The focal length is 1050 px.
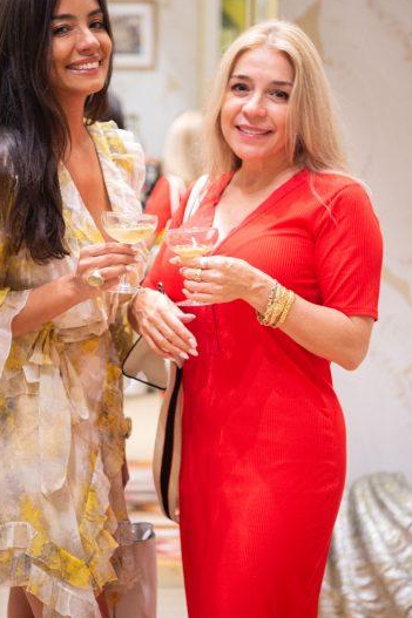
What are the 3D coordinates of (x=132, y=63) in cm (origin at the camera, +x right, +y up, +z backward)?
(-27, 88, -374)

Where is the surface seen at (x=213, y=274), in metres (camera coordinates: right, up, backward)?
(0.01, 0.07, -2.14)

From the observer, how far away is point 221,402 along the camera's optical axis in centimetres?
231

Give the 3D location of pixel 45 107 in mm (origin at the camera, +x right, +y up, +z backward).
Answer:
(-348, 437, -2255)

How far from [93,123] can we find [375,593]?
1905 millimetres

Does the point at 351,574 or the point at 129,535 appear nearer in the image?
the point at 129,535

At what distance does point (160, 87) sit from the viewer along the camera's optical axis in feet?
12.3

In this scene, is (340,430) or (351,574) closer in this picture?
(340,430)

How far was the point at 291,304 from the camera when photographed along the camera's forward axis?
7.15ft

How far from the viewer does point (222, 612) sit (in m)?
2.27

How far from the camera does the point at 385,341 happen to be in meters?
3.99

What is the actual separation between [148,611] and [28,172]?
43.2 inches

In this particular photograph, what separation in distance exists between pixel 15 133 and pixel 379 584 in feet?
6.91

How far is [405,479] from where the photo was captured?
3958 mm

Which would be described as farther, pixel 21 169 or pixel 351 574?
pixel 351 574

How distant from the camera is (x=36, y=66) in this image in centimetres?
223

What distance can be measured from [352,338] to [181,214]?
55 centimetres

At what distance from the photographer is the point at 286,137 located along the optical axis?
92.2 inches

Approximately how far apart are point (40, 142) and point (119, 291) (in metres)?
0.36

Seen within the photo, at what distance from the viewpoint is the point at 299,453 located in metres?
2.28

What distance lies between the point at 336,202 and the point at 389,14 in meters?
1.81
